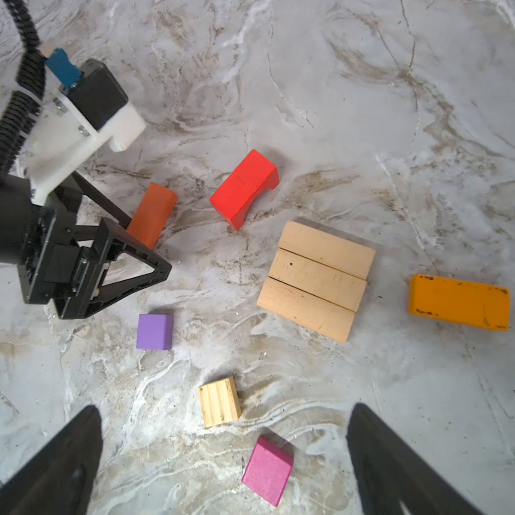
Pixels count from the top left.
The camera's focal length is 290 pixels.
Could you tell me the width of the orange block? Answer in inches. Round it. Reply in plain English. Probably around 1 in.
